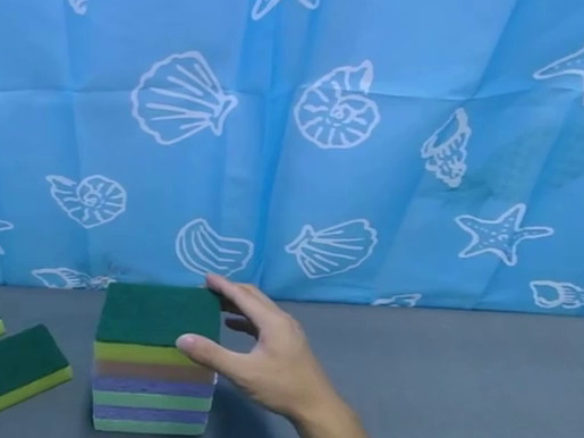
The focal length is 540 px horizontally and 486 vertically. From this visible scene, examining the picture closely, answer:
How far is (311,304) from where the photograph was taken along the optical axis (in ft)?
2.295

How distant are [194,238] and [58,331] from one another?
0.192m

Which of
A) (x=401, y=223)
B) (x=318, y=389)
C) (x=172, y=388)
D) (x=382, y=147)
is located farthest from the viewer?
(x=401, y=223)

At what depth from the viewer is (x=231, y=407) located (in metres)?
0.517

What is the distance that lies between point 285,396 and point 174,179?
281 mm

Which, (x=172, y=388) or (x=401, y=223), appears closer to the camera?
(x=172, y=388)

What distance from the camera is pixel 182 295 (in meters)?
0.445

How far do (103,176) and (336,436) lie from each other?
0.355 m

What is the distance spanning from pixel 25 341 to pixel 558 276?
603 millimetres

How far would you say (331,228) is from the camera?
60.5cm

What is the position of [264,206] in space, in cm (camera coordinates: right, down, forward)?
(-3.0, -1.5, 59.2)

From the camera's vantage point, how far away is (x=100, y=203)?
560 mm

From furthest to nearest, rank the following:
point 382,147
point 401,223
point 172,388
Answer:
1. point 401,223
2. point 382,147
3. point 172,388

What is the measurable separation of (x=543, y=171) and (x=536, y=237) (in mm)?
94

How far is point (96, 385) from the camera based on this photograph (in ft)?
1.443

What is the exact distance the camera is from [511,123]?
1.874 ft

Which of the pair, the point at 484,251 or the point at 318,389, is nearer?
the point at 318,389

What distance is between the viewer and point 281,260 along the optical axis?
2.101 ft

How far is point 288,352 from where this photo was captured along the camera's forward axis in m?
0.399

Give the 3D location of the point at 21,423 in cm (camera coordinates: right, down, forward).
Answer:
(-26.0, 22.4, 47.3)

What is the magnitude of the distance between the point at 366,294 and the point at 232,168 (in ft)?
0.869

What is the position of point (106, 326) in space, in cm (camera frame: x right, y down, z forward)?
(-14.3, 9.3, 39.9)
